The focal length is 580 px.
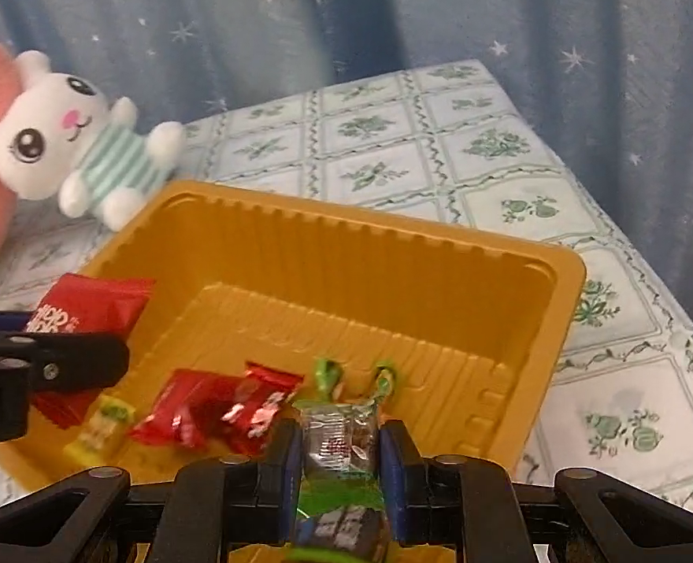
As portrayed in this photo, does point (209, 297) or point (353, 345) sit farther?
point (209, 297)

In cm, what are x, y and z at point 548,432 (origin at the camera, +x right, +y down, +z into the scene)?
(9.7, 7.2, 26.6)

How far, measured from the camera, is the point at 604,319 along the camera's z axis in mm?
303

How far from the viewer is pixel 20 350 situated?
0.443 ft

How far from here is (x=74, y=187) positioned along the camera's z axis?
439mm

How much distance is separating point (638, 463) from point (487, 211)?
8.00 inches

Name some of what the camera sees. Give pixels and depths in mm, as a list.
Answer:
- dark bar (338,536): 232 mm
- green-wrapped candy (339,439): 134 mm
- green-patterned tablecloth (617,418): 261 mm
- white rabbit plush (62,146): 429 mm

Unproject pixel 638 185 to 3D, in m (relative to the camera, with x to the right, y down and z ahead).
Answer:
(0.381, -0.127, 0.699)

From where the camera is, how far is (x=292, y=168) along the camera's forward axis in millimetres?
496

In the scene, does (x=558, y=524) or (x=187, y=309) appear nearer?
(x=558, y=524)

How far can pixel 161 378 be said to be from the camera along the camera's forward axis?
34.2 centimetres

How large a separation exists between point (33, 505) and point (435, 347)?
0.849ft

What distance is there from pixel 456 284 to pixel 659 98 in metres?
0.501

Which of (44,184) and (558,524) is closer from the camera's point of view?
(558,524)

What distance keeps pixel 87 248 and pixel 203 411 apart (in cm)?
26.4

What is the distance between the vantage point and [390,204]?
0.425 m

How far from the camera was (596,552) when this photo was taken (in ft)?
0.220

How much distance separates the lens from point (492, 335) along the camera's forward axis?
0.293m
